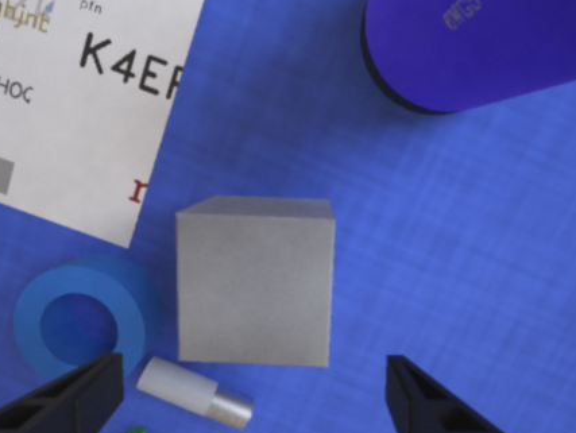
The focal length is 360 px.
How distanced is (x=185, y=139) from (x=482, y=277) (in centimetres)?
14.2

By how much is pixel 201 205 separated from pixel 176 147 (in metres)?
0.042

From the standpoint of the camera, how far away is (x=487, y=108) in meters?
0.143

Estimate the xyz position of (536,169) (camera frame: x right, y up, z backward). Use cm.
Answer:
(10.5, 2.0, -14.6)

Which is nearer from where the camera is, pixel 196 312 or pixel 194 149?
pixel 196 312

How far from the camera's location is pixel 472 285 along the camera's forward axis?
0.157m

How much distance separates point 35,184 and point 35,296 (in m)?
0.048

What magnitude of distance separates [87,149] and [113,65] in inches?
1.46

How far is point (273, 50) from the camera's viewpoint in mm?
145

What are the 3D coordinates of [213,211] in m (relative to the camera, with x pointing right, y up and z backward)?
(-0.024, 0.002, -0.116)

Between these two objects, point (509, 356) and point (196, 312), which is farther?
point (509, 356)

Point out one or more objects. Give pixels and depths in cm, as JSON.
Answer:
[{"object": "block", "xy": [255, 281], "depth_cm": 11.2}, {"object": "battery", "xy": [196, 393], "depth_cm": 16.0}]

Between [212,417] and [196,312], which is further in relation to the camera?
[212,417]

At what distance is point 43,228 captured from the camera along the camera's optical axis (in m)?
0.165

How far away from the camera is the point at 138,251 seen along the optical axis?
164mm

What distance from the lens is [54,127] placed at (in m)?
0.156

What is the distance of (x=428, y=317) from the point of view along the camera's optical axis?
16.1 centimetres

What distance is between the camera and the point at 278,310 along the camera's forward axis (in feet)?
0.370
